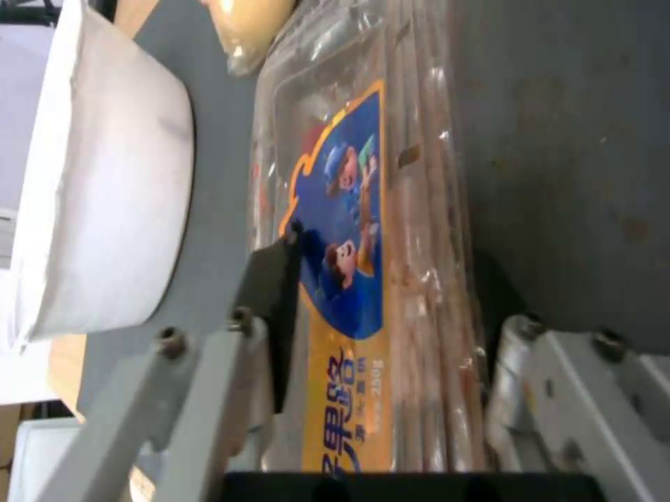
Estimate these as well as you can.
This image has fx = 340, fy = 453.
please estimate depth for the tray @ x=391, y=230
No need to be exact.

12 centimeters, roughly.

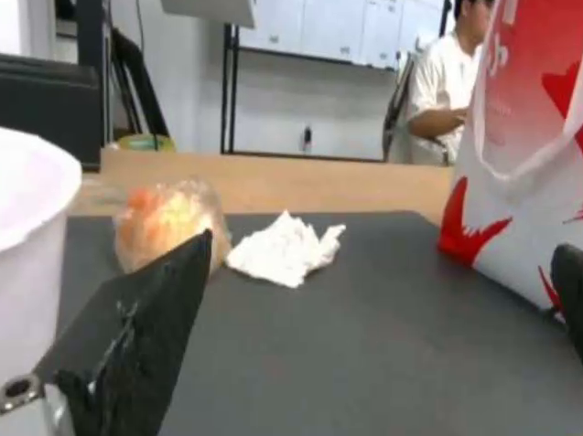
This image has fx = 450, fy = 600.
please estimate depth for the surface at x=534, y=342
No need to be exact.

39 centimeters, roughly.

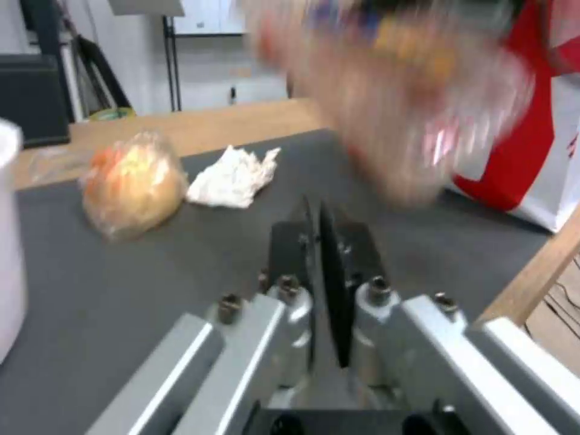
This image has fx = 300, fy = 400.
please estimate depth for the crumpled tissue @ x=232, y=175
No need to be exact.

36 centimeters, roughly.

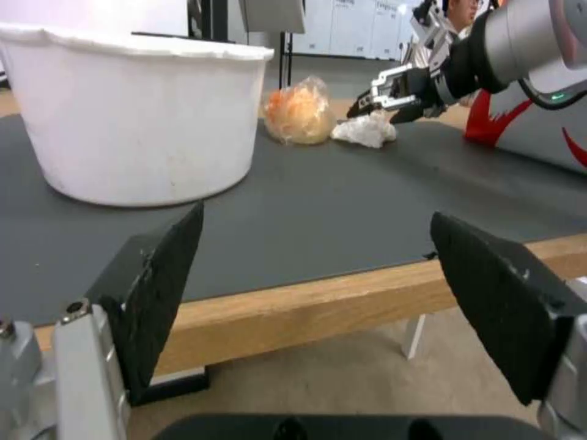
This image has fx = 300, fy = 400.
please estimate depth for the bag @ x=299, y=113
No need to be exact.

39 centimeters, roughly.

